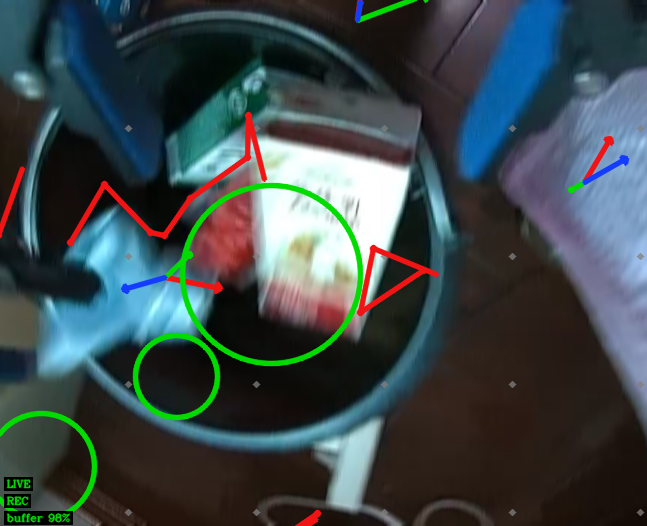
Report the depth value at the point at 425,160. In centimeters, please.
Approximately 18.1 cm
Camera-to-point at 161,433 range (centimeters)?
Approximately 60.5 cm
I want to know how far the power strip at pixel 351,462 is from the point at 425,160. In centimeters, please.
Approximately 39.5 cm
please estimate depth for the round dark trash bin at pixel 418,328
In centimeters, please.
Approximately 21.2 cm
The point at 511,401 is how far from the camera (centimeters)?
Approximately 48.5 cm
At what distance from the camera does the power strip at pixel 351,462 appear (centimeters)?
Approximately 47.4 cm
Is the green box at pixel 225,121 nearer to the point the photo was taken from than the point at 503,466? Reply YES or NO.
YES
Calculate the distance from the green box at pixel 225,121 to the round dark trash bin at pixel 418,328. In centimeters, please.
Approximately 17.3 cm
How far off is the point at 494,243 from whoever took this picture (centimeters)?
Approximately 43.0 cm
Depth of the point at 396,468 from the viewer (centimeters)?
Approximately 54.8 cm
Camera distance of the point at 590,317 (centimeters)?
Approximately 43.4 cm
